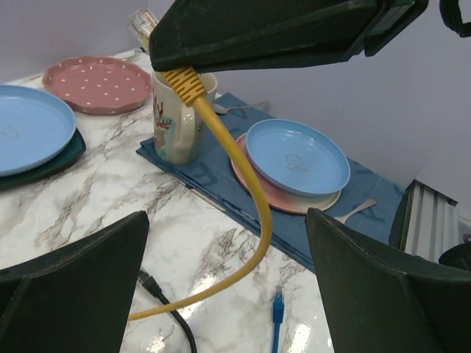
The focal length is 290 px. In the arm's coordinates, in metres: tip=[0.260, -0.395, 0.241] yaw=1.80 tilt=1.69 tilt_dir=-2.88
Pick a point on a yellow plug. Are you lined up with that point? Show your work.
Yellow plug: pixel (184, 80)
Going straight down, the gripper lands at: (225, 216)
Offset right in the picture ≈ -0.030 m
Offset up in the picture ≈ 0.014 m
Picture right, in the arm's axes = (cos(yaw), sin(yaw)) = (cos(1.80), sin(1.80)) = (-0.227, 0.974)
Picture up, in the arm's axes = (-sin(yaw), cos(yaw)) = (-0.974, -0.227)
Move = offset right × picture right + offset up × picture up = -0.030 × (-0.227, 0.974) + 0.014 × (-0.974, -0.227) = (-0.007, -0.032) m
New position = tip + move = (0.260, -0.395) + (-0.007, -0.032) = (0.253, -0.427) m
Distance to move = √((-0.007)² + (-0.032)²) = 0.033 m
Lined up (within 0.02 m)? 0.033 ≥ 0.02, so no
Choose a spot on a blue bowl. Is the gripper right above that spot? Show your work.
Blue bowl: pixel (296, 157)
Going straight down, the gripper lands at: (225, 216)
Offset right in the picture ≈ 0.165 m
Offset up in the picture ≈ 0.330 m
Picture right, in the arm's axes = (cos(yaw), sin(yaw)) = (cos(1.80), sin(1.80)) = (-0.227, 0.974)
Picture up, in the arm's axes = (-sin(yaw), cos(yaw)) = (-0.974, -0.227)
Move = offset right × picture right + offset up × picture up = 0.165 × (-0.227, 0.974) + 0.330 × (-0.974, -0.227) = (-0.359, 0.086) m
New position = tip + move = (0.260, -0.395) + (-0.359, 0.086) = (-0.099, -0.309) m
Distance to move = √((-0.359)² + 0.086²) = 0.369 m
Lined up (within 0.02 m)? 0.369 ≥ 0.02, so no
